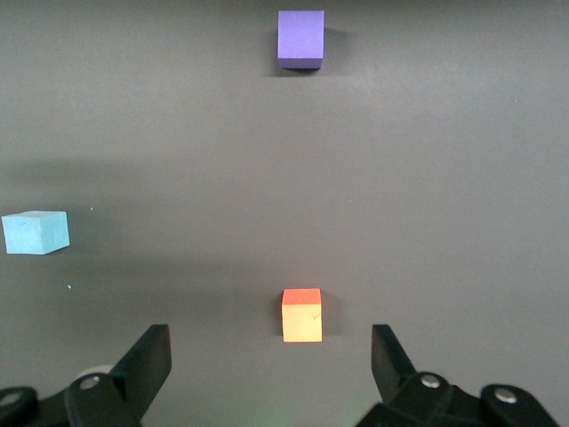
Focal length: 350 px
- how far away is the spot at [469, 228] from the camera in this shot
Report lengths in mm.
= 544
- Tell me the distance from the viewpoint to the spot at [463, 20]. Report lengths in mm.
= 491
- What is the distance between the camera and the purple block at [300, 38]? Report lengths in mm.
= 454
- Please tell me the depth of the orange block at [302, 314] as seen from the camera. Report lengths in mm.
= 525
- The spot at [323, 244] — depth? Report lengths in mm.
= 562
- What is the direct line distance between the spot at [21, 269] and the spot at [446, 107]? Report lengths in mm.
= 758
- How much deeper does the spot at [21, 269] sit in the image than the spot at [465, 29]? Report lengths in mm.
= 108
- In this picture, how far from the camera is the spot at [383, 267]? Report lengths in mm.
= 563
